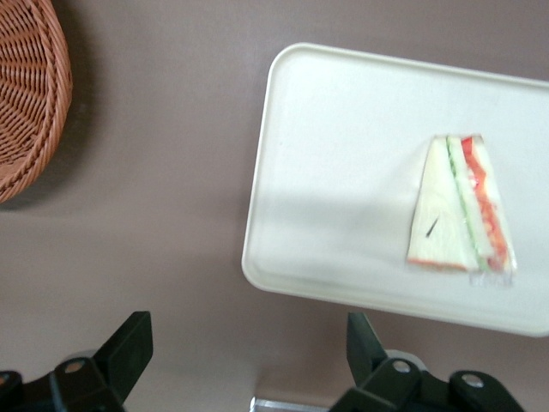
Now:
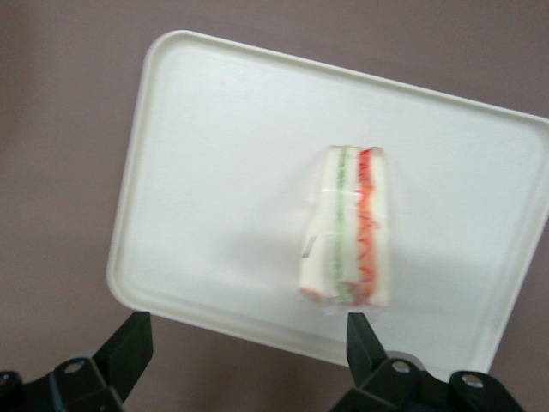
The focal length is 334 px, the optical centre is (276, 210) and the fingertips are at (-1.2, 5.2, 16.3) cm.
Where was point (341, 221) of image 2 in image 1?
[465, 205]
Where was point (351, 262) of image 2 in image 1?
[483, 239]
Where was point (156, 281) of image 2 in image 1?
[281, 265]
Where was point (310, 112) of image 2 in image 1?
[415, 107]
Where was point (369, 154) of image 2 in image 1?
[472, 141]
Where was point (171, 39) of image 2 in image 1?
[288, 52]
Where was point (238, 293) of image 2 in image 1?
[355, 270]
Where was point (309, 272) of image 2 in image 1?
[436, 249]
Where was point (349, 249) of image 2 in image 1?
[478, 228]
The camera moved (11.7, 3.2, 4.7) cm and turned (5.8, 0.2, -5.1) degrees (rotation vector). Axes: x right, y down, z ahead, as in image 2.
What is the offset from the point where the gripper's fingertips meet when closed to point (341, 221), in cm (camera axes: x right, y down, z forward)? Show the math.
In image 1: (465, 205)
Lens distortion: small
Without the rotation = (465, 205) rotated by (-5.8, -0.2, 5.1) degrees = (463, 256)
Parallax in x = 463 - 341 = 122 px
Pixels from centre = 463 - 276 = 187 px
Depth = (focal length * move right - pixels from centre * move ahead) / parallax = (334 * 11.7 - 187 * 4.7) / 122 = (3907.8 - 878.9) / 122 = 3028.9 / 122 = 24.8 cm
Right of the camera = (x - centre x) * depth / focal length = (341 - 276) * 24.8 / 334 = 4.8 cm
Down from the camera = (y - centre y) * depth / focal length = (221 - 210) * 24.8 / 334 = 0.8 cm
Offset = (right, down, depth) - fingertips = (4.8, 0.8, 24.8) - (-1.2, 5.2, 16.3) = (6.0, -4.4, 8.5) cm
Is that point where the fingertips would close? no
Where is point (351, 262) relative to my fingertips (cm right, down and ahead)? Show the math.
In image 1: (483, 239)
Lens distortion: small
Without the rotation = (483, 239) rotated by (-5.8, -0.2, 5.1) degrees = (480, 292)
Parallax in x = 480 - 351 = 129 px
Pixels from centre = 480 - 276 = 204 px
Depth = (focal length * move right - pixels from centre * move ahead) / parallax = (334 * 11.7 - 204 * 4.7) / 129 = (3907.8 - 958.8) / 129 = 2949 / 129 = 22.9 cm
Right of the camera = (x - centre x) * depth / focal length = (351 - 276) * 22.9 / 334 = 5.1 cm
Down from the camera = (y - centre y) * depth / focal length = (262 - 210) * 22.9 / 334 = 3.6 cm
Offset = (right, down, depth) - fingertips = (5.1, 3.6, 22.9) - (-1.2, 5.2, 16.3) = (6.3, -1.6, 6.6) cm
Is that point where the fingertips would close? no
